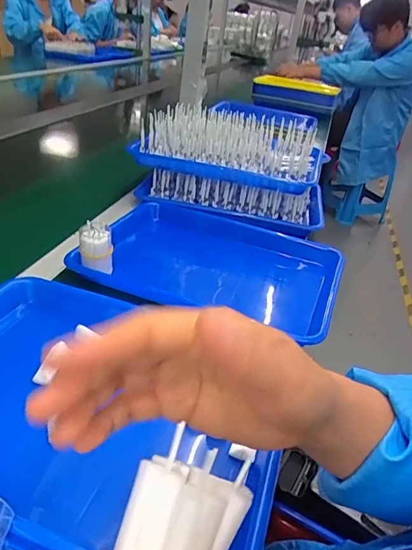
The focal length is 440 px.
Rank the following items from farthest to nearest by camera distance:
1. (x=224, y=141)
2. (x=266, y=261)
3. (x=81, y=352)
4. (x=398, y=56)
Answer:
(x=398, y=56) > (x=224, y=141) > (x=266, y=261) > (x=81, y=352)

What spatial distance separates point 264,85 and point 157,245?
1.422 metres

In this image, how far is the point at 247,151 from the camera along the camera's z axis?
0.797 m

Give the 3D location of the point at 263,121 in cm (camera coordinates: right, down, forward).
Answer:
(11.6, -31.1, 88.7)

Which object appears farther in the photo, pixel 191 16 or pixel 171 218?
pixel 191 16

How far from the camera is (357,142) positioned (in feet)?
8.720

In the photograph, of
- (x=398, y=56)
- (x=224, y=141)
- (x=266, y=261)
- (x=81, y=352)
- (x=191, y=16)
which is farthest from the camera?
(x=398, y=56)

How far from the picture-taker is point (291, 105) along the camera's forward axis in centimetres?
179.6

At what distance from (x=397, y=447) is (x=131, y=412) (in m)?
0.151

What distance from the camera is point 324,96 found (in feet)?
5.930

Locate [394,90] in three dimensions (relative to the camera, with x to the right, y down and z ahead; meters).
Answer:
(1.090, -1.065, 2.536)

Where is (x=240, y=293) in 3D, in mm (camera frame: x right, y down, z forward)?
(46, 25, 591)

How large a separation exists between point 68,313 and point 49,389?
1.120 feet

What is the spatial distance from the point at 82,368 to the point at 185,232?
0.577 meters

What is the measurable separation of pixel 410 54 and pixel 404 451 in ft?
9.079

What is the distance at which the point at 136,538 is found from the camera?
17.7 cm

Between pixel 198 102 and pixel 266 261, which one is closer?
pixel 266 261

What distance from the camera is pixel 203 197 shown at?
78.6 centimetres

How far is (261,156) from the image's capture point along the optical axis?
793mm

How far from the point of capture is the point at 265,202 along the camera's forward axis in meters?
0.786

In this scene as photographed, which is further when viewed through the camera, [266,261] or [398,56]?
[398,56]

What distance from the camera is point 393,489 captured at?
261mm

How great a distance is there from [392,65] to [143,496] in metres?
2.696
